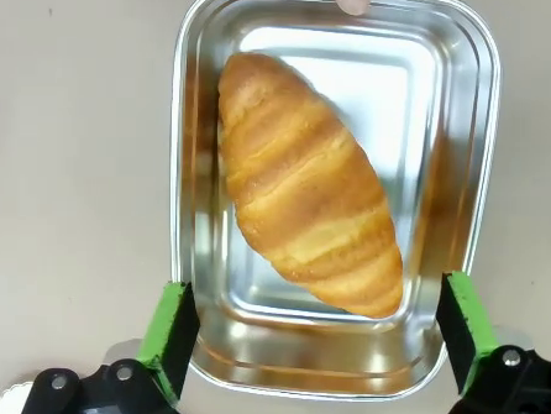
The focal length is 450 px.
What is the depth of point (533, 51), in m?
0.21
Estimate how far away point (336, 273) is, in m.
0.20
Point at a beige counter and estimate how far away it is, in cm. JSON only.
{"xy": [46, 134], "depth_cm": 23.4}
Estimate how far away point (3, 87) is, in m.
0.23
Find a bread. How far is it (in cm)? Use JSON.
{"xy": [308, 184], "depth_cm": 18.4}
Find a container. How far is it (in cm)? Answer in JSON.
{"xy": [460, 171], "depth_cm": 19.0}
